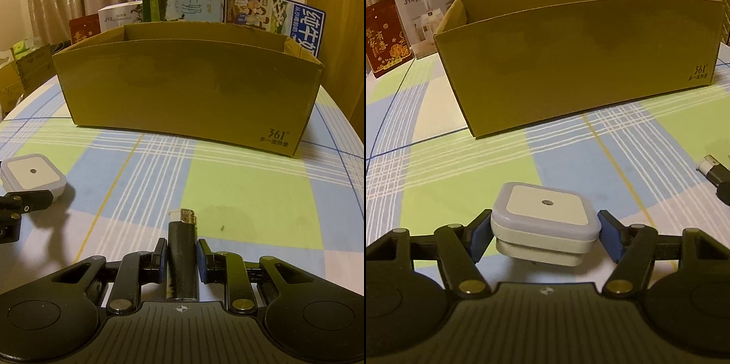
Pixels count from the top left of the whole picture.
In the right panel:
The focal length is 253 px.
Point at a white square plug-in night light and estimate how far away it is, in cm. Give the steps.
Position in the image: (544, 219)
Edge pixels: (491, 215), (599, 234)
Size in the image = √((599 − 491)² + (234 − 215)²) = 110 px
Real size ≈ 5.5 cm
Depth = focal length × real size / size in the image = 253 × 5.5 / 110 = 12.7 cm
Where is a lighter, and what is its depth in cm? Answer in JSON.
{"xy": [713, 169], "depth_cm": 19.2}
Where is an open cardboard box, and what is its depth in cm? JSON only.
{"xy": [580, 67], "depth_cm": 24.4}
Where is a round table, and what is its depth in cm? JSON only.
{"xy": [472, 169], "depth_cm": 24.9}
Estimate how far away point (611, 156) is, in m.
0.237
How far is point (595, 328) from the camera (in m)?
0.046
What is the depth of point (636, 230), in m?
0.101
